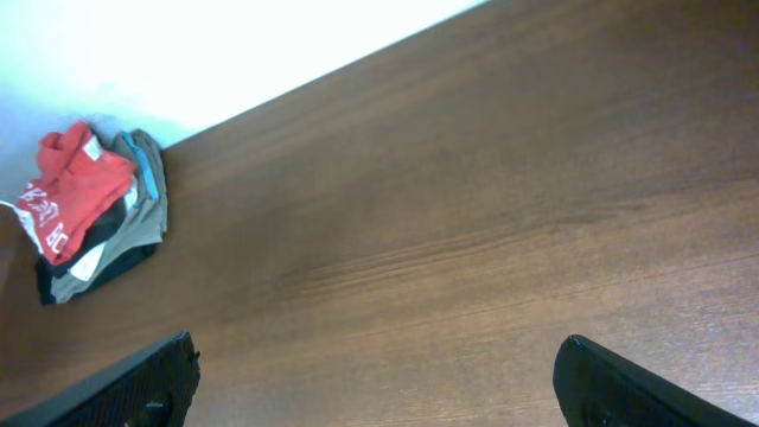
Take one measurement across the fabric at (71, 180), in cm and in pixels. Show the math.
Real span ≈ 21.5 cm
Opposite edges: (29, 233), (100, 145)
Span in the image = √((100 - 29)² + (233 - 145)²) = 113 px
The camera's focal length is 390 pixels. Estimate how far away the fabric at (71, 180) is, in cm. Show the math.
Distance = focal length · real span / span in the image = 390 · 21.5 / 113 = 74.2 cm
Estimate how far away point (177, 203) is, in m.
0.75
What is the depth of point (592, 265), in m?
0.42
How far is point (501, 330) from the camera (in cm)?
43.1
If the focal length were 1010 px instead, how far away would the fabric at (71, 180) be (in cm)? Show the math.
Distance = focal length · real span / span in the image = 1010 · 21.5 / 113 = 192.2 cm
